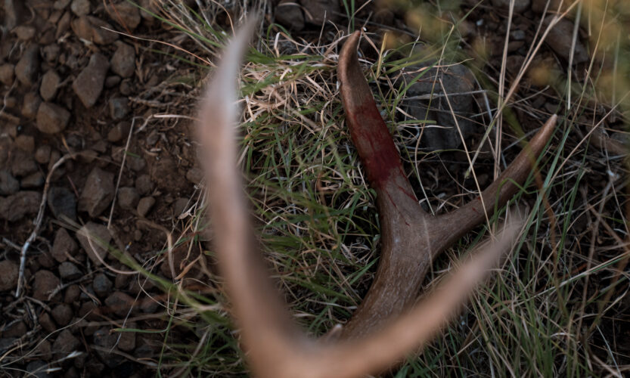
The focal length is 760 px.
<question>Determine the distance from the reddish brown antler near column 402, row 204 to the pebble near column 442, row 106.</question>
<answer>Approx. 0.129 m.</answer>
<question>Can I get the width of the pebble near column 442, row 106?</question>
<answer>Approx. 0.065 m.</answer>
<question>Tell me how far into the scene the pebble near column 442, row 106 sits, measured from the camera.</question>
<answer>Approx. 0.715 m.</answer>
